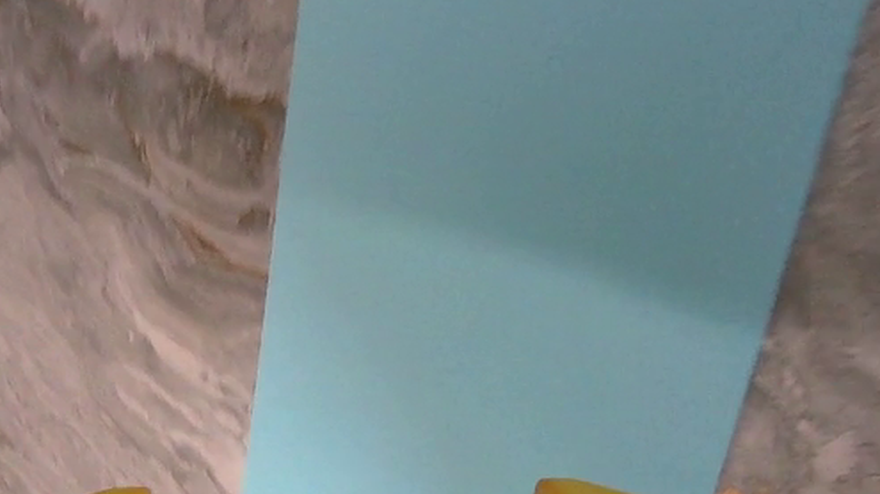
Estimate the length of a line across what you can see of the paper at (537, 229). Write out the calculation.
Physical span: about 10.6 cm
Opposite edges: (280, 194), (785, 264)
Span in pixels = sqrt((785 - 280)^2 + (264 - 194)^2) = 510 px
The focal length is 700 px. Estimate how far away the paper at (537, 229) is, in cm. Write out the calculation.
Depth = focal length * physical span / span in pixels = 700 * 10.6 / 510 = 14.5 cm
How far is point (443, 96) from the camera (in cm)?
14.7
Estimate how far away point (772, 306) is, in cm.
12.4
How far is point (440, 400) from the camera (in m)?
0.157
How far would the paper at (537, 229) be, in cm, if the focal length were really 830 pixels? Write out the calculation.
Depth = focal length * physical span / span in pixels = 830 * 10.6 / 510 = 17.3 cm
